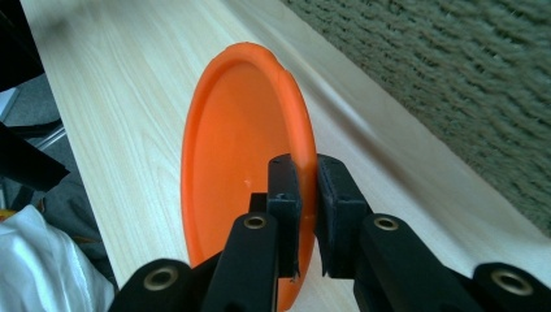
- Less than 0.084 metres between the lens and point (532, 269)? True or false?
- False.
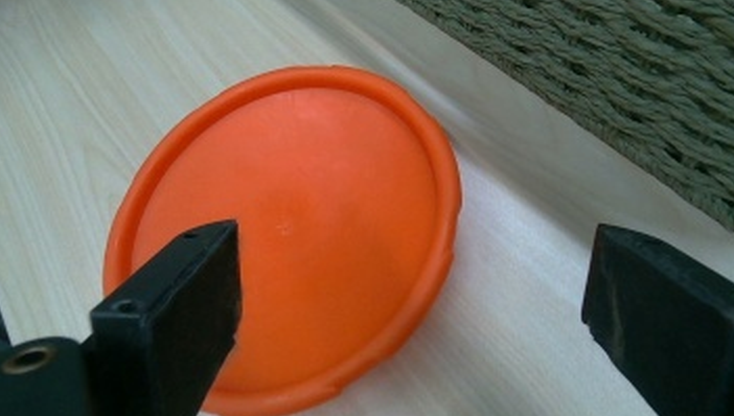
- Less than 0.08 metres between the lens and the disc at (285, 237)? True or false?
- False.
